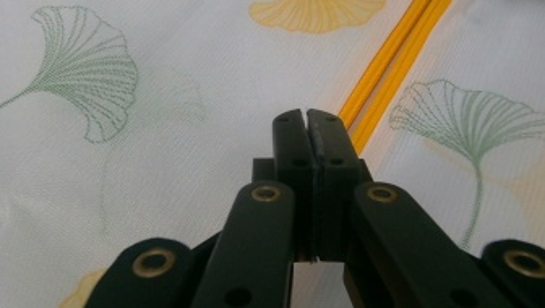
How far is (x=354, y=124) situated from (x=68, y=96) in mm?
98

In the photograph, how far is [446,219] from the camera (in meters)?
0.11

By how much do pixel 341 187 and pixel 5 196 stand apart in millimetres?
103

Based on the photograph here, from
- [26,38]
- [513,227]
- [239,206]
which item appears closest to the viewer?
[239,206]

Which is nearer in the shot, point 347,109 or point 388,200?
point 388,200

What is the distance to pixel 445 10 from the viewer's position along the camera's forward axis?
0.14 meters

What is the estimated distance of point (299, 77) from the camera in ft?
0.41

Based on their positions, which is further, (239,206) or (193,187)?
(193,187)

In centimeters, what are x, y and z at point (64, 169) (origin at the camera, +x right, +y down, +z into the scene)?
(-6.6, 0.5, 11.3)

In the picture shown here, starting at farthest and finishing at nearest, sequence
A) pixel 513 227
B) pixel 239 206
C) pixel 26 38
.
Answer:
pixel 26 38, pixel 513 227, pixel 239 206

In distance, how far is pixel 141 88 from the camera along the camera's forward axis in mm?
123

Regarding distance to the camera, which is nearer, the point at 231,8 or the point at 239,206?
the point at 239,206

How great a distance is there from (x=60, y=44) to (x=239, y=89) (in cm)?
6.8

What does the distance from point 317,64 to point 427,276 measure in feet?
0.30

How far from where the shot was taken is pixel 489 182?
0.12 metres

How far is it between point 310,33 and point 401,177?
63mm

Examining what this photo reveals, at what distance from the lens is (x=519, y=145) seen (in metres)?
0.12

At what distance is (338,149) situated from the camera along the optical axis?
8.1 cm

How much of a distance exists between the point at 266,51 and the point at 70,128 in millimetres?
72

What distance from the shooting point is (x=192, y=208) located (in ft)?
0.36

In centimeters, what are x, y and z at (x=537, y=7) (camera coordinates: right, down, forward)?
(10.8, -6.0, 13.9)

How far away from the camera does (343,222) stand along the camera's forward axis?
7.8cm

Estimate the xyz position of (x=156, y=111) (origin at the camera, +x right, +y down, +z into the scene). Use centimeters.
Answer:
(-3.9, -1.5, 12.1)
